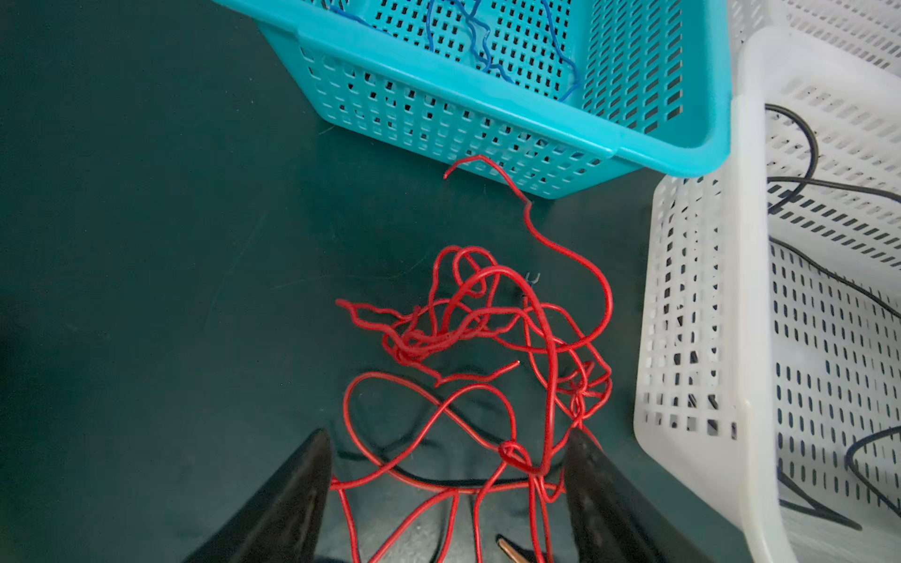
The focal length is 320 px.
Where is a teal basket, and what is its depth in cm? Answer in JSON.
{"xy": [342, 49], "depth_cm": 12.5}
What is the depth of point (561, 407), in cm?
20.6
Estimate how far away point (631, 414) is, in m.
0.216
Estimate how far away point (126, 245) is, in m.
0.184
